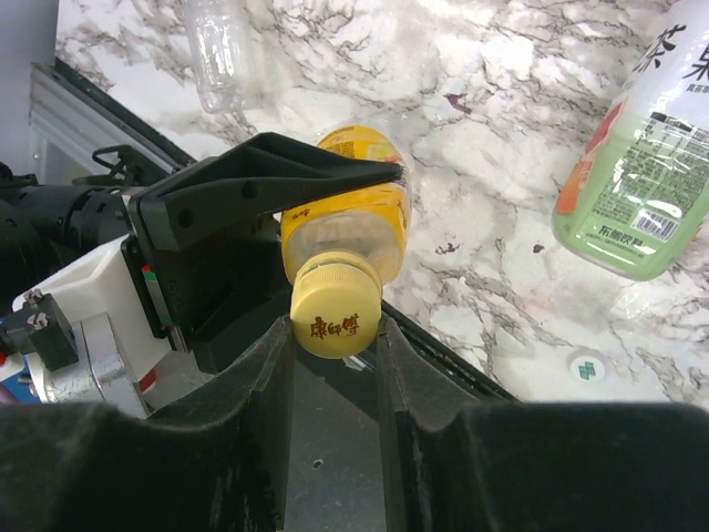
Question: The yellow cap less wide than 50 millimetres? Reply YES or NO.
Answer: YES.

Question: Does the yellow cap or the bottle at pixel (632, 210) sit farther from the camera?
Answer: The bottle.

